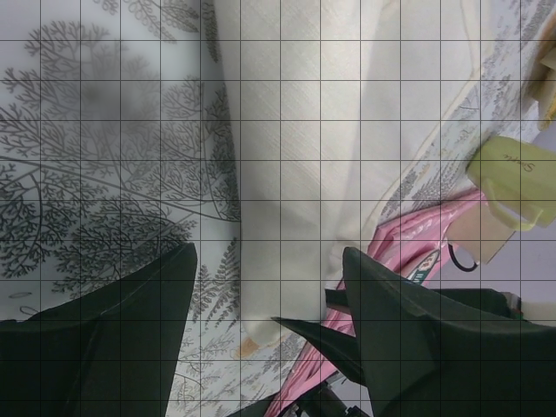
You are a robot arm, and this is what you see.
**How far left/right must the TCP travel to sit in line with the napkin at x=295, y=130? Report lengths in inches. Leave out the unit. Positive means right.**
0.4

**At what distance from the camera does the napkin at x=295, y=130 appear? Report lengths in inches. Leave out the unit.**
4.7

